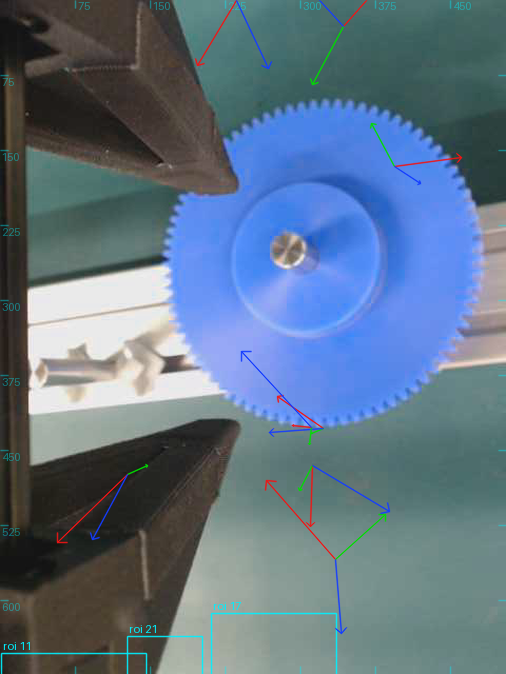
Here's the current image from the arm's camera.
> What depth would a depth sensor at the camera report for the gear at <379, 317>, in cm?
23.3
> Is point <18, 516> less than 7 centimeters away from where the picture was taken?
no
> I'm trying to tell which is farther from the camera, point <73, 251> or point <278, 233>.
point <73, 251>
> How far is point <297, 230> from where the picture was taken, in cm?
23.5
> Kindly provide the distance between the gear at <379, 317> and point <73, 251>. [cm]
17.3
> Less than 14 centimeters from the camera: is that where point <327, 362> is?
no
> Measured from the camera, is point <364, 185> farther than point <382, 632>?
no
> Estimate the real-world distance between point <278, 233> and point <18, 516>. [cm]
16.4
